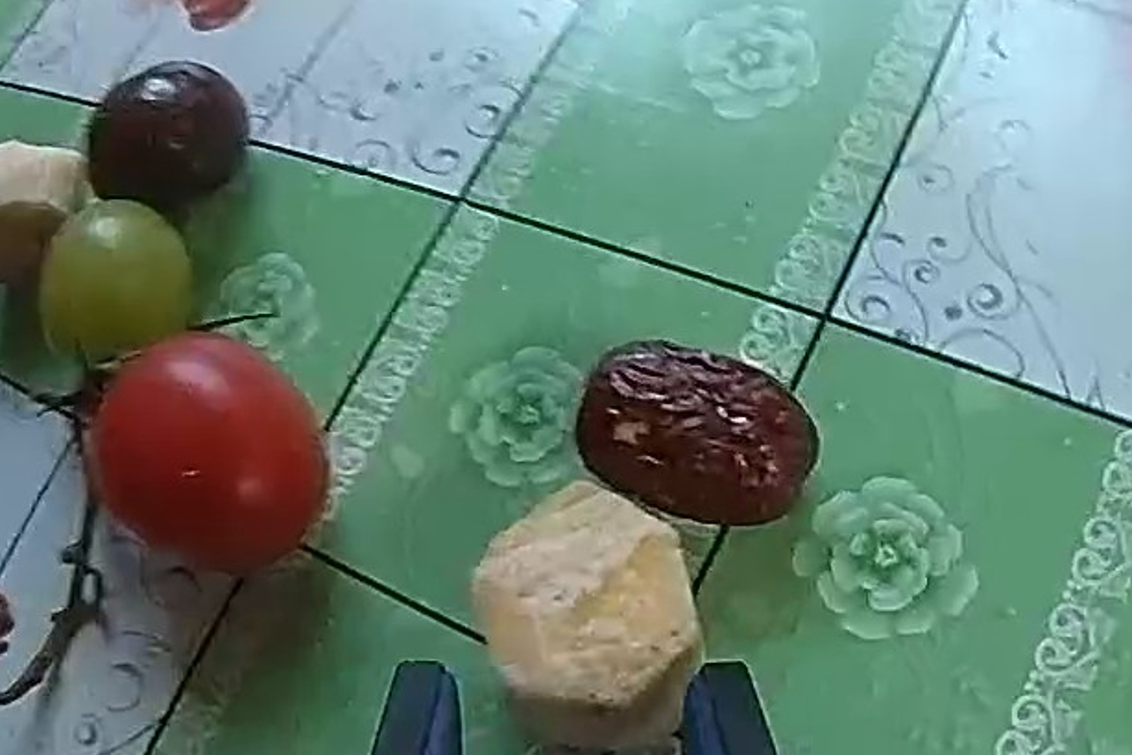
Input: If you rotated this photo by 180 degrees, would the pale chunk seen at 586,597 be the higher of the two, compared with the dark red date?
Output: yes
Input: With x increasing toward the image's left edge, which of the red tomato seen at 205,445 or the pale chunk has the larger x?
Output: the red tomato
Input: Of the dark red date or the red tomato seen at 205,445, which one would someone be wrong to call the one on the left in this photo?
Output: the dark red date
